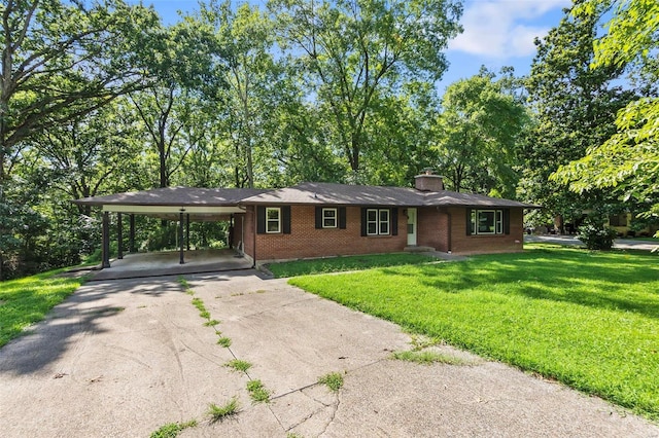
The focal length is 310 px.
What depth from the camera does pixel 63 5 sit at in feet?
43.9

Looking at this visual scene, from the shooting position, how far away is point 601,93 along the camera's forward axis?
56.8 ft

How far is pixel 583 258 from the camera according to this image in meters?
12.6

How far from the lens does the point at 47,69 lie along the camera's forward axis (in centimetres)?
1441

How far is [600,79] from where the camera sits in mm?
16844

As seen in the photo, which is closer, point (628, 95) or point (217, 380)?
point (217, 380)

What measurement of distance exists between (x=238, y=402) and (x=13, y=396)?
238 cm

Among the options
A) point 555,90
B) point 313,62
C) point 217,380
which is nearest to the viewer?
point 217,380

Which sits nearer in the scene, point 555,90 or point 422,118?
point 555,90

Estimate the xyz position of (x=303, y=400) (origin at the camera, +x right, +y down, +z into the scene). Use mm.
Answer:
(-256, 1769, 3053)

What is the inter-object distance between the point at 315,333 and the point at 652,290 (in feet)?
25.5

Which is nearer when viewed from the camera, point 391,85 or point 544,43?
point 544,43

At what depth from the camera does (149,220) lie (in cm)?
2317

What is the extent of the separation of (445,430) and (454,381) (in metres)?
0.87

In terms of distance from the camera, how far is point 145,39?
13758 millimetres

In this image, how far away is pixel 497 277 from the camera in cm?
872

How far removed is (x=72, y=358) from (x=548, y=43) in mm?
25015

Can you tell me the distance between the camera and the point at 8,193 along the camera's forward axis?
1395cm

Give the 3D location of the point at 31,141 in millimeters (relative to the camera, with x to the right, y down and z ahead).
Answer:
(-18219, -4751, 19172)

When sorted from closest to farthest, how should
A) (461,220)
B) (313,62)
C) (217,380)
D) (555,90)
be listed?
(217,380), (461,220), (555,90), (313,62)

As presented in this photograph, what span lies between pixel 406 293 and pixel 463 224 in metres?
8.95

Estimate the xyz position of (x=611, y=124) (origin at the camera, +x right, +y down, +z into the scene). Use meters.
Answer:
(13.76, -4.60, 15.33)

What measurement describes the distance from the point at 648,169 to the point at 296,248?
1032 cm
